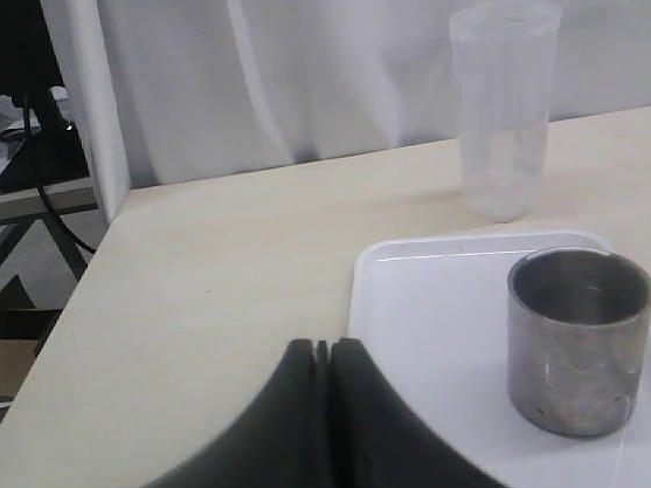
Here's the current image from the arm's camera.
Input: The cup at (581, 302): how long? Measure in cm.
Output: 10.0
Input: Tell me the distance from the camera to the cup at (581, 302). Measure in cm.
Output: 32.5
